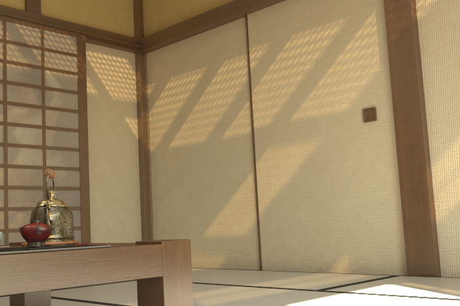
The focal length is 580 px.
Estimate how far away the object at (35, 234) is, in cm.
178.0
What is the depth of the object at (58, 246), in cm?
166.6
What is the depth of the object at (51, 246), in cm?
168.0
